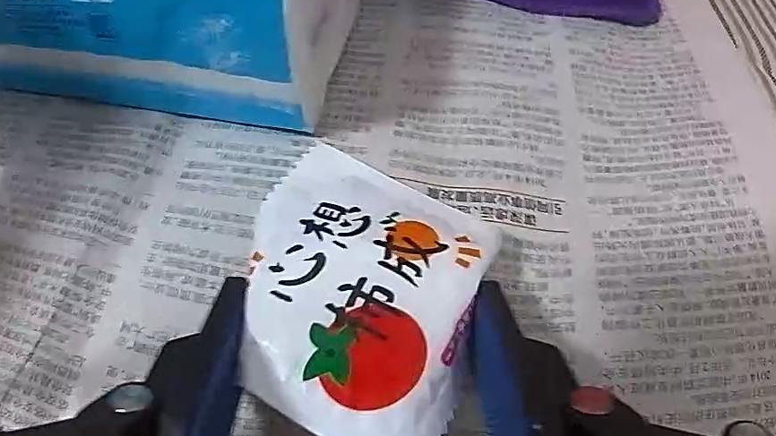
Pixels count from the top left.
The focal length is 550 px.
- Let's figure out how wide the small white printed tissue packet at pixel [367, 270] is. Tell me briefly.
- 4.6 cm
